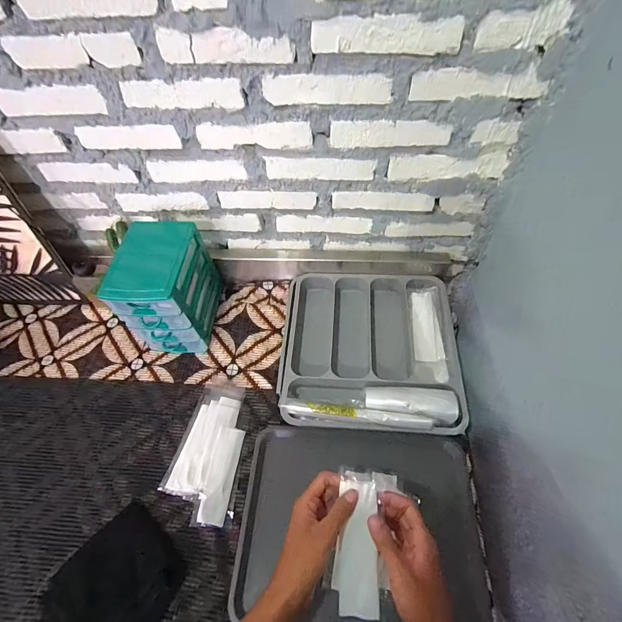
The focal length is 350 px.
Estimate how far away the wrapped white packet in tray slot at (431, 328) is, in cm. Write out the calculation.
Opposite edges: (425, 287), (438, 382)
Actual size: about 20.1 cm
Size in pixels = sqrt((438 - 425)^2 + (382 - 287)^2) = 96 px
Distance = focal length * actual size / size in pixels = 350 * 20.1 / 96 = 73.3 cm
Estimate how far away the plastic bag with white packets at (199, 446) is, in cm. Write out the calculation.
Opposite edges: (224, 383), (192, 524)
Actual size: about 26.4 cm
Size in pixels = sqrt((224 - 192)^2 + (524 - 383)^2) = 145 px
Distance = focal length * actual size / size in pixels = 350 * 26.4 / 145 = 63.7 cm
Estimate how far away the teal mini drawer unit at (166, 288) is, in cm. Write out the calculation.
Opposite edges: (159, 221), (159, 351)
Actual size: about 27.6 cm
Size in pixels = 351 - 221 = 130 px
Distance = focal length * actual size / size in pixels = 350 * 27.6 / 130 = 74.3 cm
